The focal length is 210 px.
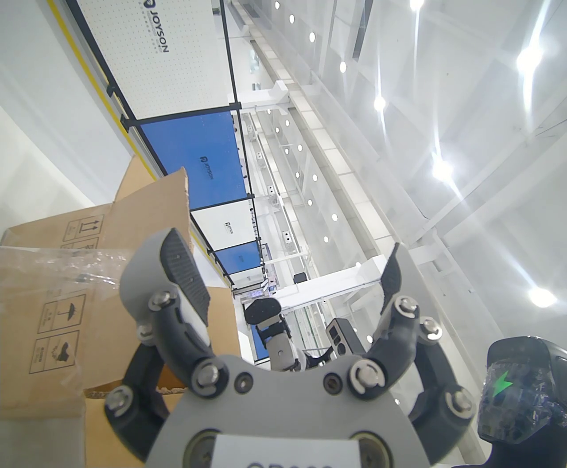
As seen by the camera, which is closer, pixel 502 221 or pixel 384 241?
pixel 502 221

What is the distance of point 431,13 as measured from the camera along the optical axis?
12.010 ft

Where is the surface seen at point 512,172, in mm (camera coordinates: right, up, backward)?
(3887, 1069, -3396)

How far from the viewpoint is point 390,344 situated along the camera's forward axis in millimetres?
69

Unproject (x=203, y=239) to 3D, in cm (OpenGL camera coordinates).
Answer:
(-163.5, -9.8, -400.3)

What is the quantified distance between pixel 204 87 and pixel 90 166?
1254 millimetres

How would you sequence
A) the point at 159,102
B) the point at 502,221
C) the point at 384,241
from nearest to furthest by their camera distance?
the point at 159,102 → the point at 502,221 → the point at 384,241

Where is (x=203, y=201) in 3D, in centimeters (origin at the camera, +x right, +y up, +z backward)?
(-132.4, 49.7, -325.5)

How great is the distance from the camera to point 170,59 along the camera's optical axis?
5.656 feet

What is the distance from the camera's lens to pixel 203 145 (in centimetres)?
247.5

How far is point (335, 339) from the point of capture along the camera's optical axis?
332mm

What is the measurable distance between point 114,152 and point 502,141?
5.548m

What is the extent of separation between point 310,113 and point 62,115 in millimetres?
8552

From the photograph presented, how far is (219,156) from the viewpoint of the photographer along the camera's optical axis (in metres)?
2.660

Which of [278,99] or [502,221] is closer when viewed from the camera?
[502,221]

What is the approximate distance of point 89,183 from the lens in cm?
136.3

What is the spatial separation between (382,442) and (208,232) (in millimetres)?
4100

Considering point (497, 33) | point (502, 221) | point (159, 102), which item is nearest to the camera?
point (159, 102)

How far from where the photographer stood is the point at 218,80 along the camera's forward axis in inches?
77.75

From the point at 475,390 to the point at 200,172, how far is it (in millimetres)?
7290

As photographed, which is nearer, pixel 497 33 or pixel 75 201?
pixel 75 201

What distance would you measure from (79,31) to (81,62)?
239 mm

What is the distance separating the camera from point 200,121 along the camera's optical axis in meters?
2.239
